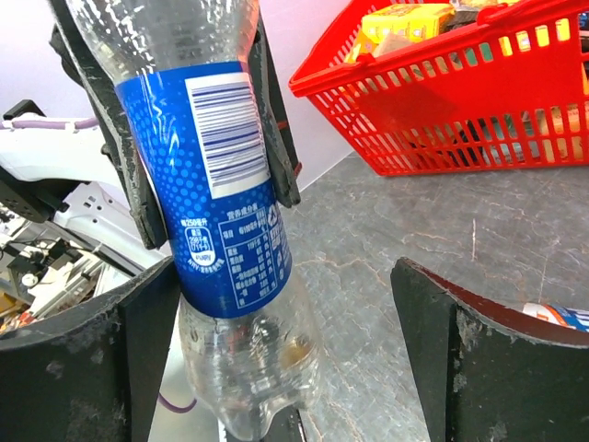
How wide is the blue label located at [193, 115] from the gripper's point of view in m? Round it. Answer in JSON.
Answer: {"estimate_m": 0.04}
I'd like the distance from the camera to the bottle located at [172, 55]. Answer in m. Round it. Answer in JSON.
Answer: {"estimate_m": 0.10}
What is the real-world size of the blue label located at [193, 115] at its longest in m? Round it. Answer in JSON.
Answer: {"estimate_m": 0.08}
